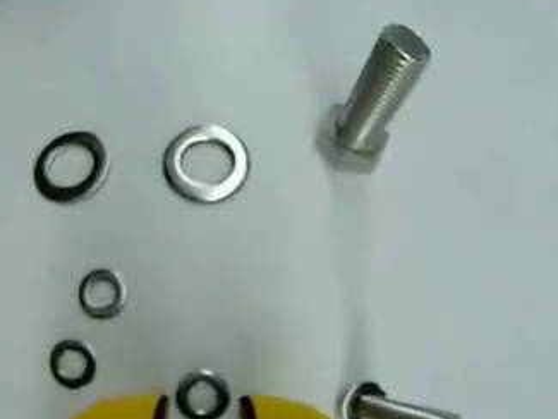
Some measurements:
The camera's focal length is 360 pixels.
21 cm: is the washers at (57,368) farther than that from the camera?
No.
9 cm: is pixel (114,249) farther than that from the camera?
Yes.
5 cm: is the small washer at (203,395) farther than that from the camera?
Yes.
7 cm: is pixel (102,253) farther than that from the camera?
Yes.
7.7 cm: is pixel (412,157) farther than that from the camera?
Yes.
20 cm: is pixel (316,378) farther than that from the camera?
No.
